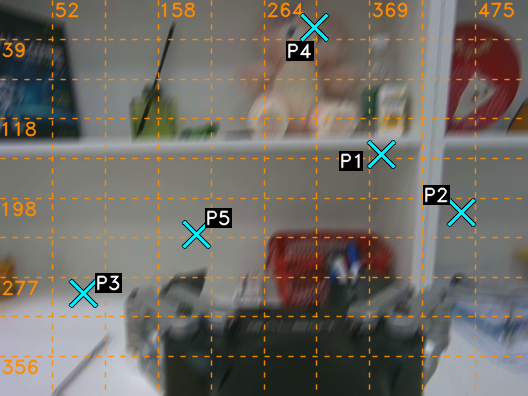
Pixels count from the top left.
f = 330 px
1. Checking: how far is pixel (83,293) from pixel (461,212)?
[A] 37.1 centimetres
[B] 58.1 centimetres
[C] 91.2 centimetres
C
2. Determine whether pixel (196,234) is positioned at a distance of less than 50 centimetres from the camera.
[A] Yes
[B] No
B
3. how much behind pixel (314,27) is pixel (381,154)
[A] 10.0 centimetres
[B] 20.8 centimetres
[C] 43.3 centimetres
A
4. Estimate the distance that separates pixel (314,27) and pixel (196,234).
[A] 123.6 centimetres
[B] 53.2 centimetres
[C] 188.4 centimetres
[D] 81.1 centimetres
B
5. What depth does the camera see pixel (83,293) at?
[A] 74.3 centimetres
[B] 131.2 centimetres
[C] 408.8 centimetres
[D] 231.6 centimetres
A
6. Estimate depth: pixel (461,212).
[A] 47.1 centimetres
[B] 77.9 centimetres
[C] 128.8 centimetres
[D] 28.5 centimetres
B
